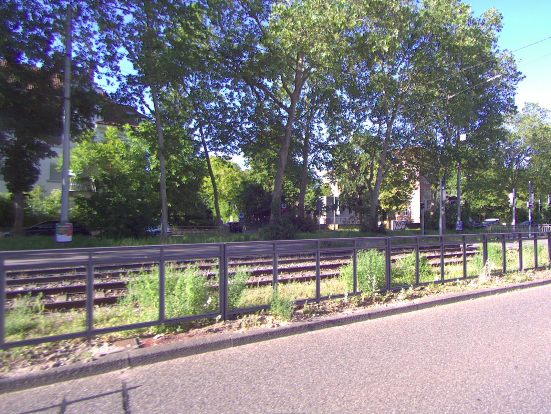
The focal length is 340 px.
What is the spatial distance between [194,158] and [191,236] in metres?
15.9

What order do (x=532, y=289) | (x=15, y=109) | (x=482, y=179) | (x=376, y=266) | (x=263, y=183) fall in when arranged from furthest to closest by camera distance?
1. (x=263, y=183)
2. (x=482, y=179)
3. (x=15, y=109)
4. (x=532, y=289)
5. (x=376, y=266)

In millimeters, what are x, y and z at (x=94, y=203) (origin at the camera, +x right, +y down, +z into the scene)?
(-10739, -195, 20996)

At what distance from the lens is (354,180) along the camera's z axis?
60089mm

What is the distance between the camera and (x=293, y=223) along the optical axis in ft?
92.4

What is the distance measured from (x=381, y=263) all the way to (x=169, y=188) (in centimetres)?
3217

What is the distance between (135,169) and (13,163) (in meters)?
13.0

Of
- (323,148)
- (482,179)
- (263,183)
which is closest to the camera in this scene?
(323,148)

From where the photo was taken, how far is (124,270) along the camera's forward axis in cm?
915

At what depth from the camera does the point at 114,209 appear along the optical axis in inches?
770

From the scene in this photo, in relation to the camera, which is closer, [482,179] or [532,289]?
[532,289]

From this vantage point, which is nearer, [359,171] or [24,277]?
[24,277]

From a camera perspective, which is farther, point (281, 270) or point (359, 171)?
point (359, 171)

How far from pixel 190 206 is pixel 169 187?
9.36 feet

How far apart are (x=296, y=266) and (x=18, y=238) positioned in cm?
1596

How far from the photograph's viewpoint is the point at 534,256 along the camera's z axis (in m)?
8.14

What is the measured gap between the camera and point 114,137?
3297 centimetres

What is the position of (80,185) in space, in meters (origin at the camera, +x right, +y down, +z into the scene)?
(-19.72, -2.13, 35.72)

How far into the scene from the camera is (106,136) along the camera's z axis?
35001mm

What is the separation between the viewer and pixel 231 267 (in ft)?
33.6

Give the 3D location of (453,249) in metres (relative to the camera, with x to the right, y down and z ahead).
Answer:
(8.43, 1.93, 15.57)

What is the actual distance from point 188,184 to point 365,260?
35.7m

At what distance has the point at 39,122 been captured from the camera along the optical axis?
70.4ft
